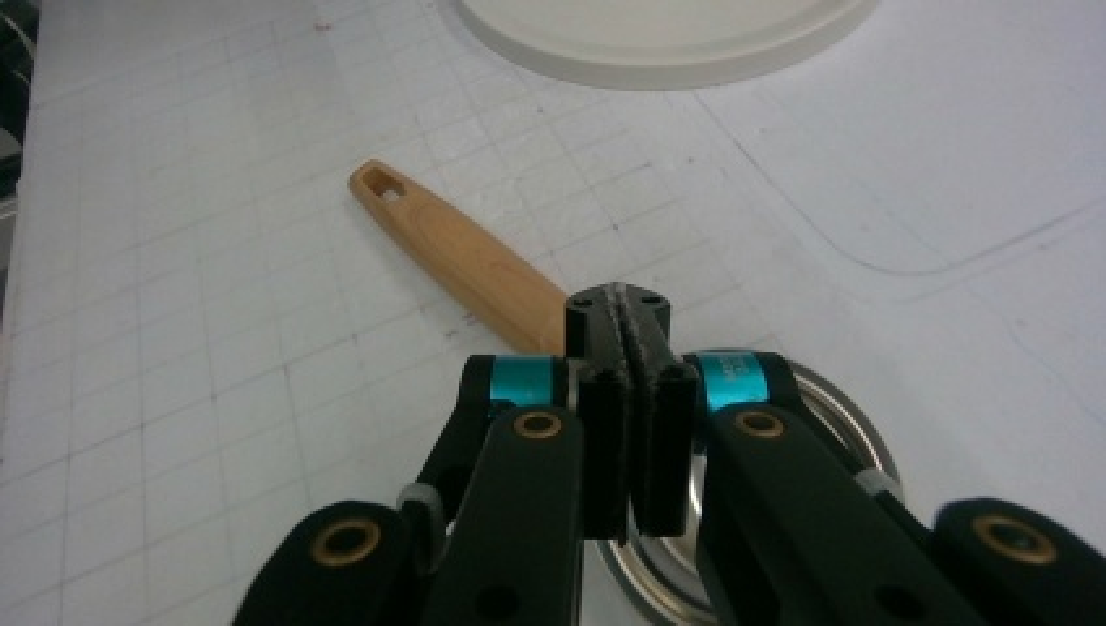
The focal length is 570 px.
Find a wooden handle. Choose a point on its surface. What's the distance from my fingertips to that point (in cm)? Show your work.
Where the fingertips would meet: pixel (597, 355), depth ~ 11.2 cm
Wooden handle: pixel (478, 267), depth ~ 16.9 cm
Ahead = object depth - fingertip depth = 16.9 - 11.2 = 5.7 cm
Right of the fingertips ~ -3.1 cm
Down from the fingertips ~ -2.2 cm
Straight-line distance = sqrt(ahead**2 + right**2 + down**2) = sqrt(5.7**2 + (-3.1)**2 + (-2.2)**2) = 6.9 cm
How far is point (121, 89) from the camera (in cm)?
27.1
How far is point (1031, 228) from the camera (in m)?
0.17
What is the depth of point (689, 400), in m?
0.07
